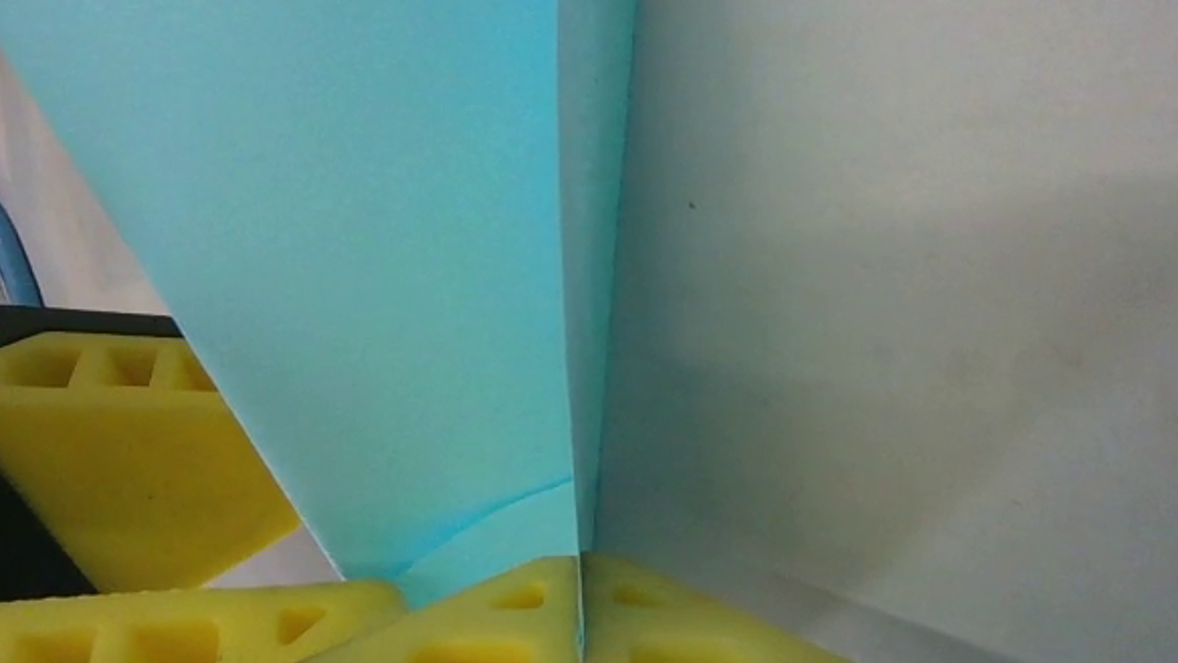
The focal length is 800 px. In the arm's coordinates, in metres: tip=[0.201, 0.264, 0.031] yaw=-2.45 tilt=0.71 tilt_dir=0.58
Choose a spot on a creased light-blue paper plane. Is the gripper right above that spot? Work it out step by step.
Creased light-blue paper plane: pixel (395, 132)
Going straight down, the gripper lands at: (678, 517)
Error right in the image ≈ -0.039 m
Error up in the image ≈ 0.048 m
Image right, in the arm's axes = (cos(yaw), sin(yaw)) = (cos(-2.45), sin(-2.45)) = (-0.770, -0.638)
Image up, in the arm's axes = (-sin(yaw), cos(yaw)) = (0.638, -0.770)
Move = error right · image right + error up · image up = -0.039 · (-0.770, -0.638) + 0.048 · (0.638, -0.770) = (0.061, -0.012) m
Target = tip + move = (0.201, 0.264) + (0.061, -0.012) = (0.262, 0.252) m
Length of the move = √(0.061² + (-0.012)²) = 0.062 m
Lined up (within 0.02 m)? 0.062 ≥ 0.02, so no
